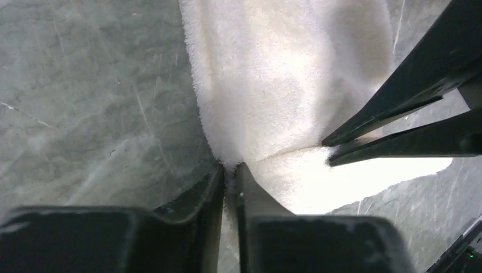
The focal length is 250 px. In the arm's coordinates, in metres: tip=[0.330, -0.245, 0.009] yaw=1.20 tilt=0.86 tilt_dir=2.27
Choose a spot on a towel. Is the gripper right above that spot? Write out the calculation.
Towel: at (291, 57)
Where the gripper would land: (225, 164)
Error right in the image ≈ 0.038 m
Error up in the image ≈ 0.066 m
Image right, in the arm's axes = (cos(yaw), sin(yaw)) = (cos(1.20), sin(1.20)) = (0.362, 0.932)
Image up, in the arm's axes = (-sin(yaw), cos(yaw)) = (-0.932, 0.362)
Move = error right × image right + error up × image up = 0.038 × (0.362, 0.932) + 0.066 × (-0.932, 0.362) = (-0.048, 0.059) m
Goal = tip + move = (0.330, -0.245) + (-0.048, 0.059) = (0.282, -0.186) m
Distance to move = √((-0.048)² + 0.059²) = 0.076 m
Lined up (within 0.02 m)? 0.076 ≥ 0.02, so no
